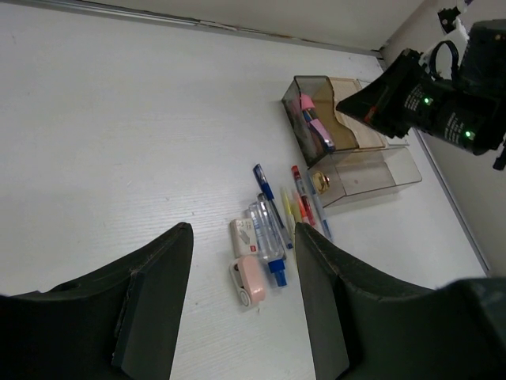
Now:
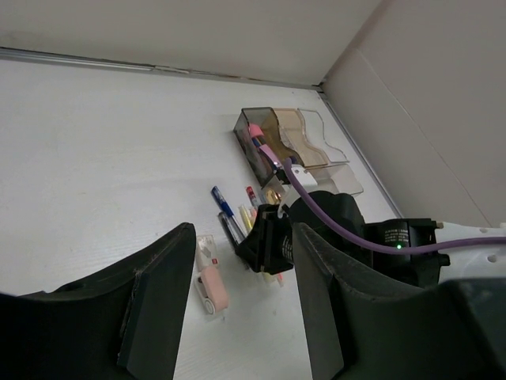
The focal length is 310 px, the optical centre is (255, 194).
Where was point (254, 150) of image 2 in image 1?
[304, 124]
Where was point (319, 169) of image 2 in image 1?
[374, 152]
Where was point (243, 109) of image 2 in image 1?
[295, 77]
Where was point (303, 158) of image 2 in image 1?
[358, 138]
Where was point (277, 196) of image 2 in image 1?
[326, 179]
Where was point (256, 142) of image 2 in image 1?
[307, 115]
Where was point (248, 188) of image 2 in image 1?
[294, 168]
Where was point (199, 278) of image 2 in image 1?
[236, 265]
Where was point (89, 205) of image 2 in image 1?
[124, 178]
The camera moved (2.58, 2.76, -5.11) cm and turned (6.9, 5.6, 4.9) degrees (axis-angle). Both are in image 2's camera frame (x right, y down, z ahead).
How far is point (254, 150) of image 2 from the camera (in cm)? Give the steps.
Same point in image 1: (304, 124)
Lens distortion: small
With the camera's turn undone = (304, 124) rotated by (-6.9, -5.6, -4.9) degrees = (268, 160)
Parallax in x = 268 - 254 = 14 px
Pixels from centre = 268 - 255 = 13 px
Depth = (focal length · move right - pixels from centre · move ahead) / parallax = (310 · 2.58 - 13 · (-5.11)) / 14 = (799.8 - (-66.43)) / 14 = 866.23 / 14 = 61.9 cm
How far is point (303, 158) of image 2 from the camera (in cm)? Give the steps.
Same point in image 1: (358, 138)
Lens distortion: small
With the camera's turn undone = (358, 138) rotated by (-6.9, -5.6, -4.9) degrees = (321, 170)
Parallax in x = 321 - 303 = 18 px
Pixels from centre = 321 - 255 = 66 px
Depth = (focal length · move right - pixels from centre · move ahead) / parallax = (310 · 2.58 - 66 · (-5.11)) / 18 = (799.8 - (-337.26)) / 18 = 1137.06 / 18 = 63.2 cm
